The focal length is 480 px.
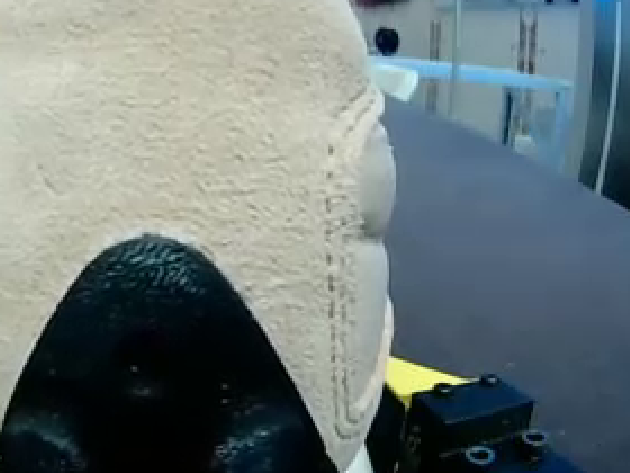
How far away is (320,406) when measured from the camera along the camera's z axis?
0.07m

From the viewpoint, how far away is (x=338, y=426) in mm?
76

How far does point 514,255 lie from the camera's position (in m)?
0.26

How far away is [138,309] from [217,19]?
4.3 centimetres

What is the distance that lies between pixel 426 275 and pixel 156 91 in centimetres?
18.7

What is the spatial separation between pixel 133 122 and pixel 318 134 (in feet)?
0.09

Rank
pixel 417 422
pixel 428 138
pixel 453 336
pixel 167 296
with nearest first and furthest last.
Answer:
pixel 167 296
pixel 417 422
pixel 453 336
pixel 428 138

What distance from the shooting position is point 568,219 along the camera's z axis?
12.60 inches

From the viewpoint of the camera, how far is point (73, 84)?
0.194ft

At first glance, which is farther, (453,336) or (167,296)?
(453,336)

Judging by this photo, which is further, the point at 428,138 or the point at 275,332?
the point at 428,138

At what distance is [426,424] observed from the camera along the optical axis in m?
0.08

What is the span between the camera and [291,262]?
69mm

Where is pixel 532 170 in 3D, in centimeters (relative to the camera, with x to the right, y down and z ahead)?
(22.3, -5.8, 44.3)

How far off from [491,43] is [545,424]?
4.33 meters

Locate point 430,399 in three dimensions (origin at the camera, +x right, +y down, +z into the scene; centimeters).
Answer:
(2.4, 3.1, 8.7)

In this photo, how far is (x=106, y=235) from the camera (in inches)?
2.39

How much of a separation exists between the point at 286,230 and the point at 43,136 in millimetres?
38

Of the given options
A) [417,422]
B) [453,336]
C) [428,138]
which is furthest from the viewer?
[428,138]

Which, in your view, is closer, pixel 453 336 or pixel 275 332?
pixel 275 332

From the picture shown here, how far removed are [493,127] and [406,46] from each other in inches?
89.49

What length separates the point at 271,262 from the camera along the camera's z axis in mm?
68

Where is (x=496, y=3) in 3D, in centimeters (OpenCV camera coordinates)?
(170.2, -189.3, 360.0)
